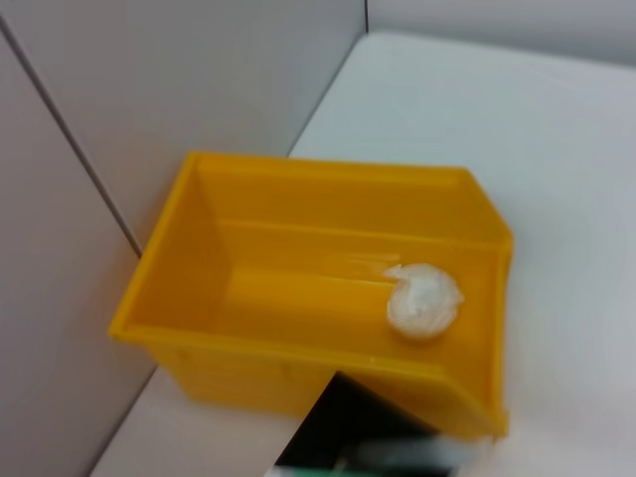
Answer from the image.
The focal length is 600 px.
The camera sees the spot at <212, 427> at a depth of 0.421 m.
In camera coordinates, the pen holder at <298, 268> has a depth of 0.474 m.
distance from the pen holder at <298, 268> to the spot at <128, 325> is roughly 0.167 m
